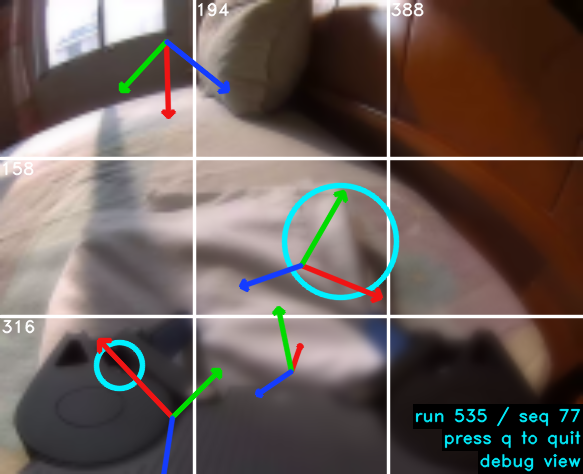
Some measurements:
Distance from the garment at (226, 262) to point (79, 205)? 279 mm.
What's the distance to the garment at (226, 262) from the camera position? 178 mm.
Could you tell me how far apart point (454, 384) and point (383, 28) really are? 458 mm.
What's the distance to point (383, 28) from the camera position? 293 mm.
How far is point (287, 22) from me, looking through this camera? 412 mm.
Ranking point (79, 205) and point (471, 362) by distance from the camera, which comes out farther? Point (79, 205).
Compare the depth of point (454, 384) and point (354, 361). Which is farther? Point (354, 361).
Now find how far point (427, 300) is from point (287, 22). 561 mm.
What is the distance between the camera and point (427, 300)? 179 mm.
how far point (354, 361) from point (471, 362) 57 mm.
